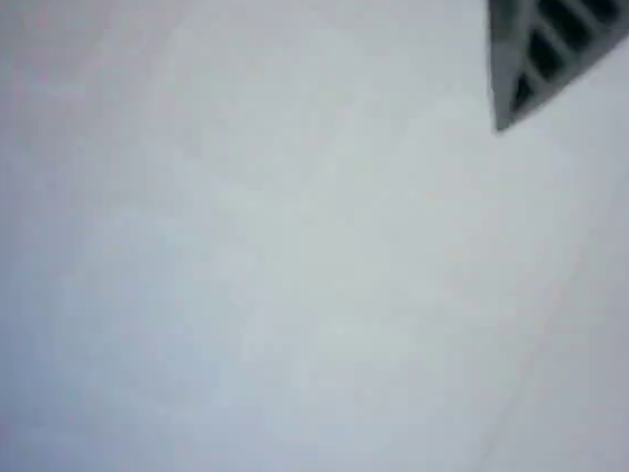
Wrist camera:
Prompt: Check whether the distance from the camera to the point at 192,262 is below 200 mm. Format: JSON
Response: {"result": false}

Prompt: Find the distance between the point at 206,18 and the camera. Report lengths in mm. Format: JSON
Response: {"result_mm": 317}

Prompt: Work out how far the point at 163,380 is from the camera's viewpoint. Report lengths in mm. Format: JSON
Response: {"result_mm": 286}

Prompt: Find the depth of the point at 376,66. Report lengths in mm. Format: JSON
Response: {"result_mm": 325}

